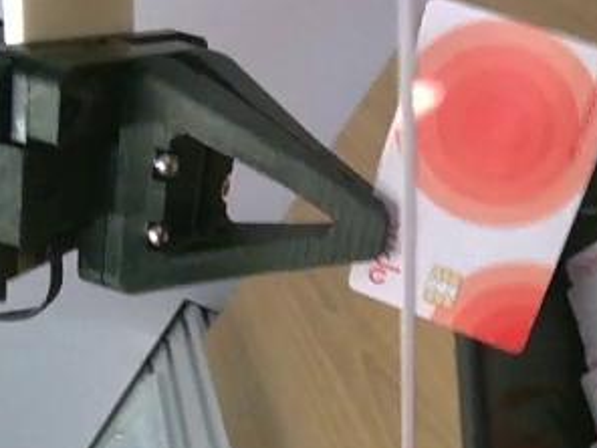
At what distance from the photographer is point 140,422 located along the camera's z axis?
28.46 inches

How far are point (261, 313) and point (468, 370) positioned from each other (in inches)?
14.22

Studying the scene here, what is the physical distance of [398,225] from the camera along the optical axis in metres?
0.219

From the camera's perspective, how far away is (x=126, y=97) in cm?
21.5

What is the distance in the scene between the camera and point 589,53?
18.9 centimetres

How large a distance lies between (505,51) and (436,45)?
1.8cm

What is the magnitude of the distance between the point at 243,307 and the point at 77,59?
461 mm

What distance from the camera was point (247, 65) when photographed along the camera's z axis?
660 millimetres

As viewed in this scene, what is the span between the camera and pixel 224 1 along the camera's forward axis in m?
0.635

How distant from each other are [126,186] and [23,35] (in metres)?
0.046

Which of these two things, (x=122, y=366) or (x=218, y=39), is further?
(x=122, y=366)

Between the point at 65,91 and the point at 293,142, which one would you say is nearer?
the point at 65,91

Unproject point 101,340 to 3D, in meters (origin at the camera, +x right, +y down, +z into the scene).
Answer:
(-0.177, 0.106, 0.745)

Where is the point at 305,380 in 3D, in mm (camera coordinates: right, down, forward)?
(5, 103, 523)

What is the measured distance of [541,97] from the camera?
196 mm

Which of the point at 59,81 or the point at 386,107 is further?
the point at 386,107

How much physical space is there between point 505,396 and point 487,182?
0.102 metres

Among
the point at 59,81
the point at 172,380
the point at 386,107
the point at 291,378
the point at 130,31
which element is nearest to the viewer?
the point at 59,81

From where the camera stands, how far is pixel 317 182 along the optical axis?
21.6 cm

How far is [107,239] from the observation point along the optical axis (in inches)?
8.97

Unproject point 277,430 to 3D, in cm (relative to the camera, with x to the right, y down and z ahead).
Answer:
(-1.3, 13.7, 52.5)

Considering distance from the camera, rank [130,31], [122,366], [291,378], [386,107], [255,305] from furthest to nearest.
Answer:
[122,366] > [255,305] > [386,107] > [291,378] > [130,31]

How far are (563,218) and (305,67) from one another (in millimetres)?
490
